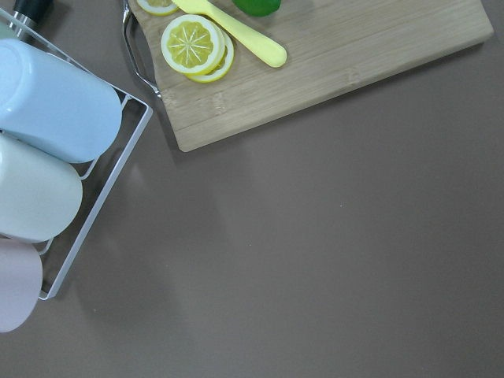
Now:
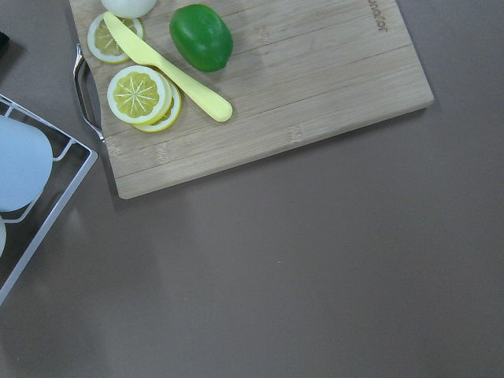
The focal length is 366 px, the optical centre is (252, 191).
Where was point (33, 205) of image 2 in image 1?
[95, 163]
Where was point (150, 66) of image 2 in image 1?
[200, 14]
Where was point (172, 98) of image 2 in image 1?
[225, 46]
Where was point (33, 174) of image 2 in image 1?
[107, 124]
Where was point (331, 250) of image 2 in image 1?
[392, 191]
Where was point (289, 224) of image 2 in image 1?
[348, 167]
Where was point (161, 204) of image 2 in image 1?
[220, 155]
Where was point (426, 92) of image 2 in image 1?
[484, 25]
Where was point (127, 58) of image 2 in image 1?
[177, 8]
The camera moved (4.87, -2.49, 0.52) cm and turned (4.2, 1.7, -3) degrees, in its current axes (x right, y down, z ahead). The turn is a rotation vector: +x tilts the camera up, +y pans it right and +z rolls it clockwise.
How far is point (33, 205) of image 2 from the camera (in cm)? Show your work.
Same point in image 1: (95, 163)
Lens distortion: small
Without the rotation = (95, 163) rotated by (-4.2, -1.7, 3) degrees = (84, 181)
Disparity in x = 84 − 33 = 51 px
Pixels from centre = 84 − 252 = -168 px
Depth = (focal length × move right − pixels from centre × move ahead) / disparity = (366 × 4.87 − (-168) × 0.52) / 51 = (1782.42 − (-87.36)) / 51 = 1869.78 / 51 = 36.7 cm
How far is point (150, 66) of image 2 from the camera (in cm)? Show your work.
Same point in image 1: (200, 14)
Lens distortion: small
Without the rotation = (200, 14) rotated by (-4.2, -1.7, 3) degrees = (199, 43)
Disparity in x = 199 − 150 = 49 px
Pixels from centre = 199 − 252 = -53 px
Depth = (focal length × move right − pixels from centre × move ahead) / disparity = (366 × 4.87 − (-53) × 0.52) / 49 = (1782.42 − (-27.56)) / 49 = 1809.98 / 49 = 36.9 cm
